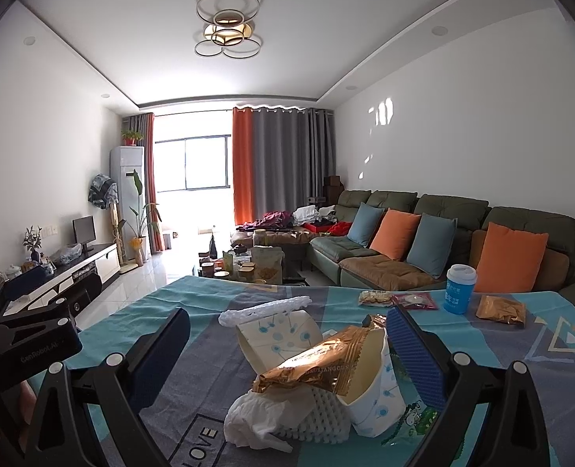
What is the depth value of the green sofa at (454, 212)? 1.45 m.
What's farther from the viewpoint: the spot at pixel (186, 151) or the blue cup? The spot at pixel (186, 151).
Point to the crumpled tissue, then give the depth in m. (257, 419), 0.15 m
